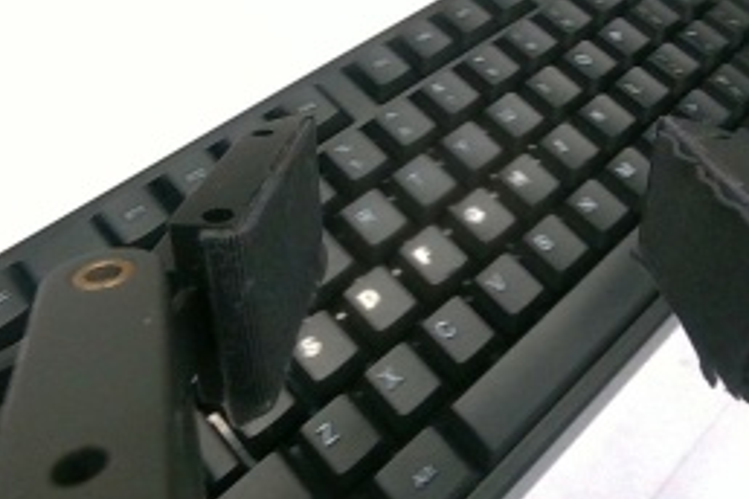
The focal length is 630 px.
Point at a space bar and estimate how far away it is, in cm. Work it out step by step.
Location: (497, 407)
Opposite edges: (534, 324), (583, 374)
Apparent size = √((583 − 534)² + (374 − 324)²) = 70 px
Actual size ≈ 1.7 cm
Depth = focal length × actual size ÷ apparent size = 630 × 1.7 ÷ 70 = 15.3 cm
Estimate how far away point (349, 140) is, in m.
0.182
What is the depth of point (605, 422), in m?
0.169
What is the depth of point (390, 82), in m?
0.195
